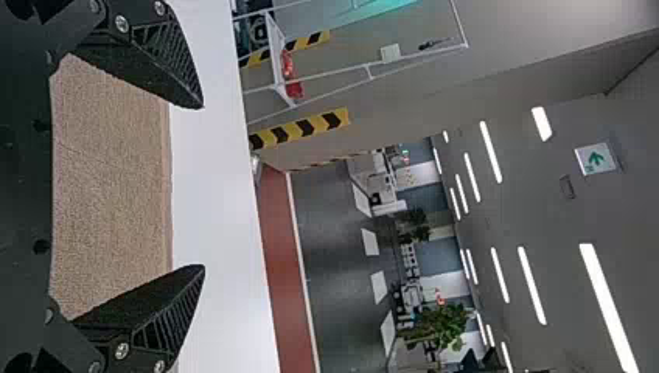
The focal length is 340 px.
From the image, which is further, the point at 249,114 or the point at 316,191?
the point at 316,191

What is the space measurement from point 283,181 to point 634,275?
3.130m

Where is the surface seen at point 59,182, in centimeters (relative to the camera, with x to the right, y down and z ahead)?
(-21.8, -0.2, 26.5)

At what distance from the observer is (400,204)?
936.7cm

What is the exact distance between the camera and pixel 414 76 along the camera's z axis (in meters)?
2.159

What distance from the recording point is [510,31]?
2.046 meters

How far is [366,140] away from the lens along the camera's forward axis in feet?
8.870

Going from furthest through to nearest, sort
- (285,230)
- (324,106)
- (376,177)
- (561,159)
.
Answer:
(376,177) → (561,159) → (285,230) → (324,106)

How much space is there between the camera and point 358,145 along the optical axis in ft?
9.011

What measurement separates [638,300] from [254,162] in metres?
3.361

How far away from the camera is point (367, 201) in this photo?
8823mm

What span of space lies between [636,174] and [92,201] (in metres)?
3.273

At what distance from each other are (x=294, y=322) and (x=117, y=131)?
2.766 m

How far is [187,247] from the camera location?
1.305 feet

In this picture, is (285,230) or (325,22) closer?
(325,22)

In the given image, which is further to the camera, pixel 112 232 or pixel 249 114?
pixel 249 114

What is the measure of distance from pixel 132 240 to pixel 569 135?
3934mm

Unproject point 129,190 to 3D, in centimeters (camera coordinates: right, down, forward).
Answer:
(-20.0, 0.5, 32.8)

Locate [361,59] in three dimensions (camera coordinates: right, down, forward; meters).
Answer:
(0.181, -0.848, 2.280)

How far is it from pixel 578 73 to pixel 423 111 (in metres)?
1.026

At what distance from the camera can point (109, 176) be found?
0.308 meters

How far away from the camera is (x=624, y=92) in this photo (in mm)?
2397

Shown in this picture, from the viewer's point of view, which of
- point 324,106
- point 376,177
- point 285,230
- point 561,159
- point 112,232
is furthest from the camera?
point 376,177
